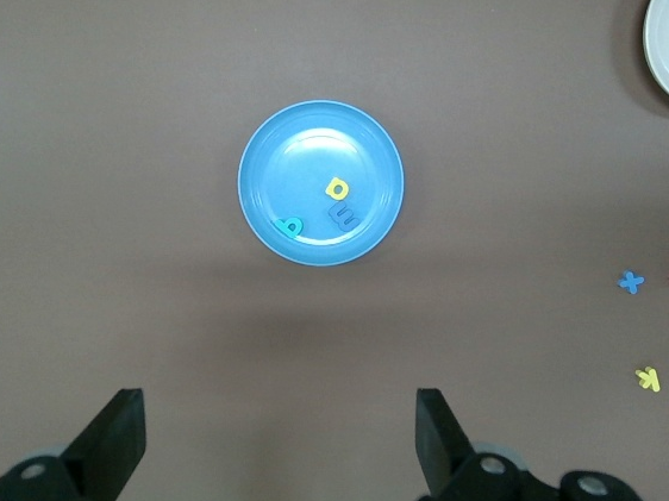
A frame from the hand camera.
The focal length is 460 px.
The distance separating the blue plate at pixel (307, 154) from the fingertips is 42.5 centimeters.
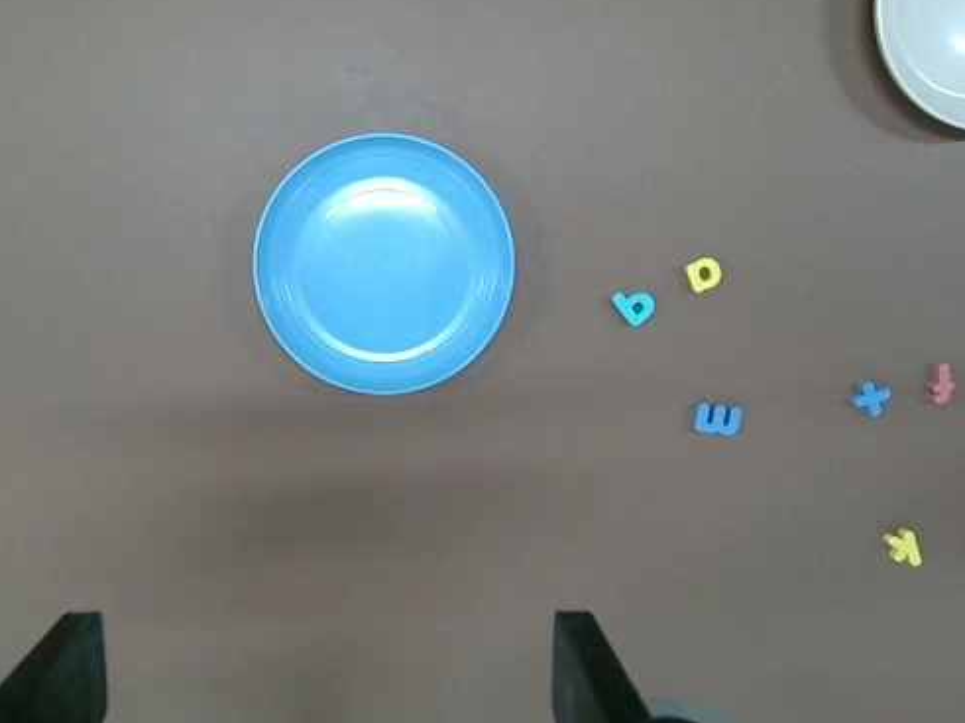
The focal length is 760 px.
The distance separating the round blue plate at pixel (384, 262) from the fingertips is 44.7 centimeters.
